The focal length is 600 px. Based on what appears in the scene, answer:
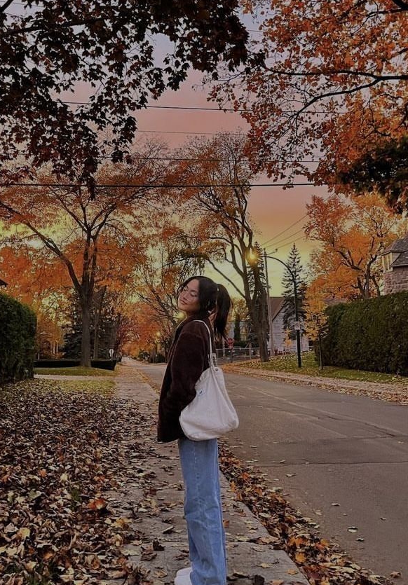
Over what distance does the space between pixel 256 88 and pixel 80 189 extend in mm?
13676

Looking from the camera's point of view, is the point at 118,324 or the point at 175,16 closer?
the point at 175,16

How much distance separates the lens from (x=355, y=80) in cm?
1439

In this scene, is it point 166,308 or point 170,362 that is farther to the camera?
point 166,308

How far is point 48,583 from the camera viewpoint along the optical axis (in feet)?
12.1

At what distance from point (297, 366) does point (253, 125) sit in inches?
876

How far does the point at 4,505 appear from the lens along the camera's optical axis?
534cm

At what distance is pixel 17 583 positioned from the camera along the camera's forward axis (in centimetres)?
367

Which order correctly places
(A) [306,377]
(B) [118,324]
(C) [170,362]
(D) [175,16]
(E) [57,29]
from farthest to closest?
1. (B) [118,324]
2. (A) [306,377]
3. (E) [57,29]
4. (D) [175,16]
5. (C) [170,362]

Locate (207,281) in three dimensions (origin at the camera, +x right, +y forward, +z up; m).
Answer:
(0.02, 3.68, 0.06)

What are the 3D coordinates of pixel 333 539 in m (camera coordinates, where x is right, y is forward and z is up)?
(1.09, 5.07, -2.09)

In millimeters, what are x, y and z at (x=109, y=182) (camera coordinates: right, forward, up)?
(-4458, 28230, 5206)

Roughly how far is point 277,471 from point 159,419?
173 inches

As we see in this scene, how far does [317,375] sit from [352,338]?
2.43m

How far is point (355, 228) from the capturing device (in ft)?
134

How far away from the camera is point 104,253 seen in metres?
30.6

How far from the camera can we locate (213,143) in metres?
35.3

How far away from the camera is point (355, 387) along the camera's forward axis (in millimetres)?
19443

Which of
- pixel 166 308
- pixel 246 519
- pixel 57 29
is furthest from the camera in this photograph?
pixel 166 308

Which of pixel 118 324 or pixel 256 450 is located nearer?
pixel 256 450

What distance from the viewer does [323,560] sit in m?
4.50

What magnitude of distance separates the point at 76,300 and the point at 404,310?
106ft

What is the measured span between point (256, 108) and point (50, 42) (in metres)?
7.45
